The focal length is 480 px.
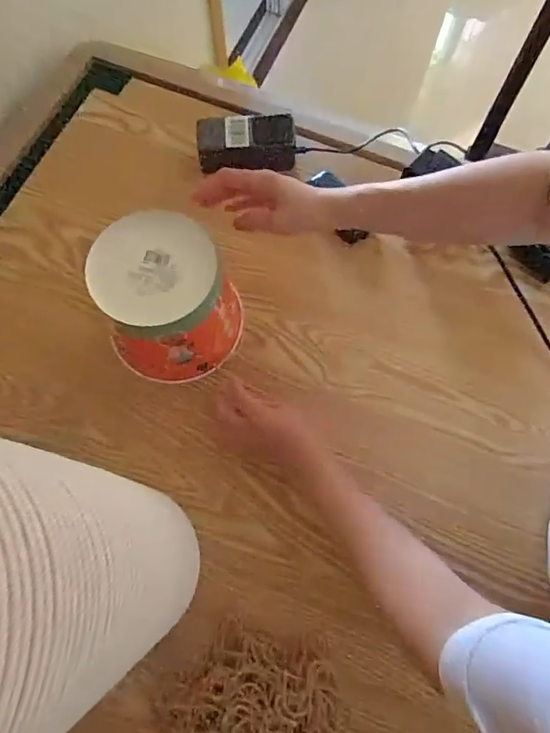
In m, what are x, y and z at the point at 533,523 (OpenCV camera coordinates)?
(0.284, 0.172, 0.528)

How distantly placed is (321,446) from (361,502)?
0.249 ft

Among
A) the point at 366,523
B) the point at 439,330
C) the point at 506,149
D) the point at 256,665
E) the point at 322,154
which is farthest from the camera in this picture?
the point at 506,149

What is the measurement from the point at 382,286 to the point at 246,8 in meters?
1.726

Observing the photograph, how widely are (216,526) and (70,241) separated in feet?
1.335

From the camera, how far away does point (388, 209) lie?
47.6cm

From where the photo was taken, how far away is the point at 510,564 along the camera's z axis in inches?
20.28

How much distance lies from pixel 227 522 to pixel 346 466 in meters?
0.146

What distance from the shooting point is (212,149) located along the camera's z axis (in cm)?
62.6

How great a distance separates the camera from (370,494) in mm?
541

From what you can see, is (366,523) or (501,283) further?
(501,283)

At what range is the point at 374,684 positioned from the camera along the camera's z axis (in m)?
0.478

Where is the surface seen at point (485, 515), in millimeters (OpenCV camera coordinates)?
(232, 164, 531)

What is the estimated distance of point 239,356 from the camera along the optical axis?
581mm

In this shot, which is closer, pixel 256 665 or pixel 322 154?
pixel 256 665

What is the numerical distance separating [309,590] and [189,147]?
59.3 cm

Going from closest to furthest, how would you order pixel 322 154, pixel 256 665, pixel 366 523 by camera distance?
pixel 256 665 < pixel 366 523 < pixel 322 154

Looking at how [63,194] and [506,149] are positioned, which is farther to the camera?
[506,149]

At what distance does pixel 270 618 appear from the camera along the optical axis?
0.486 meters

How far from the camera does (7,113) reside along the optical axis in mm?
710

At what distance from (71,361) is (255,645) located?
14.85 inches

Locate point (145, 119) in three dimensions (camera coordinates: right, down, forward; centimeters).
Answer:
(-18.6, -35.5, 69.0)

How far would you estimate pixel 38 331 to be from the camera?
595 millimetres
